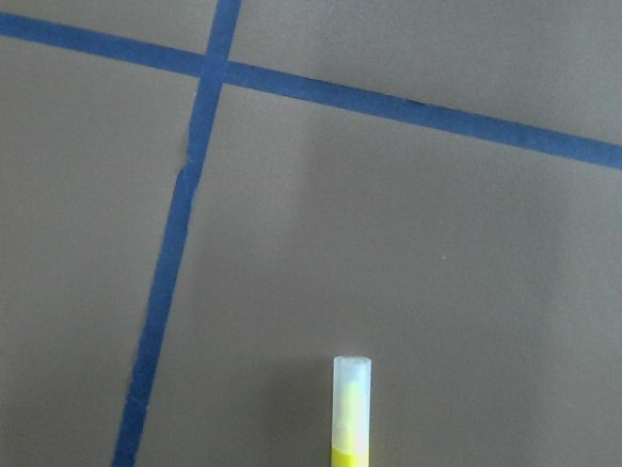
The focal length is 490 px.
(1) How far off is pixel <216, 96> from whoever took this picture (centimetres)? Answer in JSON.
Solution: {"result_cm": 21.4}
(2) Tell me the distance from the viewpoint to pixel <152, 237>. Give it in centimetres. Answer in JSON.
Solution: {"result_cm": 21.3}
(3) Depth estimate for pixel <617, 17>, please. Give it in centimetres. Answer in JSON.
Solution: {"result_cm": 22.0}
